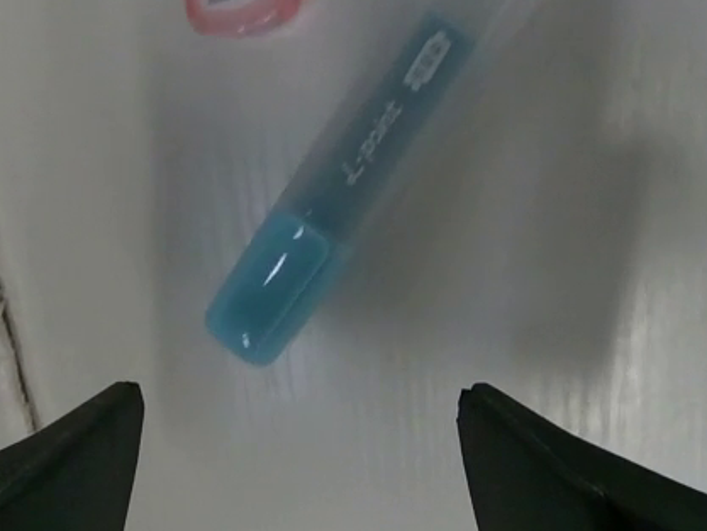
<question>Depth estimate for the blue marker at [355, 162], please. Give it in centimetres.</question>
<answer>That's 16.0 cm.</answer>
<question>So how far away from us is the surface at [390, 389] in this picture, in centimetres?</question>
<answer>Approximately 18.1 cm.</answer>
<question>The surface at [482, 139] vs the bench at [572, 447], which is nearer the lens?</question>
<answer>Pretty sure it's the bench at [572, 447].</answer>
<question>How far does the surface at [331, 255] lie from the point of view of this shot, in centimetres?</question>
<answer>About 16.1 cm from the camera.</answer>
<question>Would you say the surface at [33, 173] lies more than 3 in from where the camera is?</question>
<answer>yes</answer>
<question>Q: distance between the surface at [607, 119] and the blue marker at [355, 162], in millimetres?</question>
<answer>My estimate is 57 mm.</answer>
